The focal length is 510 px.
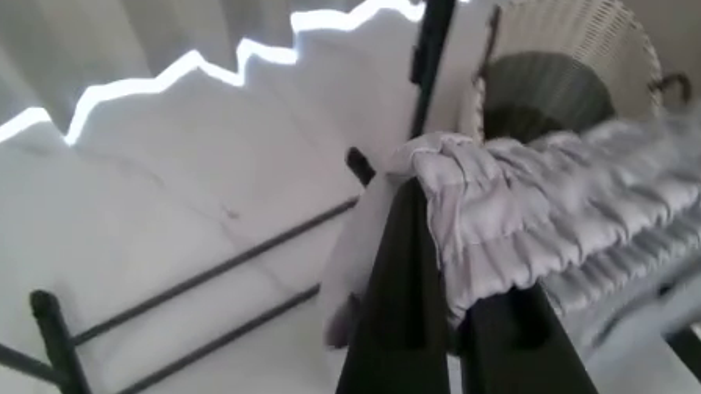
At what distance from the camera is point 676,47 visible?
1.372 metres

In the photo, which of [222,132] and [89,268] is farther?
[222,132]

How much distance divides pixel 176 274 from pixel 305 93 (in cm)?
58.9

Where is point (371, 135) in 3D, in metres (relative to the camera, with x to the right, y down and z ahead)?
(0.058, -0.160, 1.326)

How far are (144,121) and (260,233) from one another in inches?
17.41

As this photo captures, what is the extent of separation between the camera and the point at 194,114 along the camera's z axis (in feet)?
4.387

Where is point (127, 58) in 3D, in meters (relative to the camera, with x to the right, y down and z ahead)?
(-0.541, -0.339, 1.292)

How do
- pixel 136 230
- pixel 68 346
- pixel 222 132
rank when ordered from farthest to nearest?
pixel 222 132 > pixel 136 230 > pixel 68 346

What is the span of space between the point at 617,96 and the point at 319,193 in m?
0.683

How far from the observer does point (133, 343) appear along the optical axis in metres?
1.025

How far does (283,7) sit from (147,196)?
59.4cm

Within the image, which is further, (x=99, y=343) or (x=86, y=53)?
(x=86, y=53)

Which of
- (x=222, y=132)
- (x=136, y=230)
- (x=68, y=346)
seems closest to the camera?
(x=68, y=346)

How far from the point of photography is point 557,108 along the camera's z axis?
115.0cm

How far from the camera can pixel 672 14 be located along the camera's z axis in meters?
1.347

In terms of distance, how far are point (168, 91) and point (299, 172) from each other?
43.1cm

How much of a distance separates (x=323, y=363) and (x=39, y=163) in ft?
2.668

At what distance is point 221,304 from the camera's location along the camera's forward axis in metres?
1.073

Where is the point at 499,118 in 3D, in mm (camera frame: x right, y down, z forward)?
(356, -187, 1181)

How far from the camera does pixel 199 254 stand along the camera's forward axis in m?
1.129

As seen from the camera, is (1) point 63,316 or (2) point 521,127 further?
(2) point 521,127

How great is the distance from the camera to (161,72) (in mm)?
1366

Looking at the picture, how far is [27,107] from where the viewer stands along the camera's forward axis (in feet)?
4.041
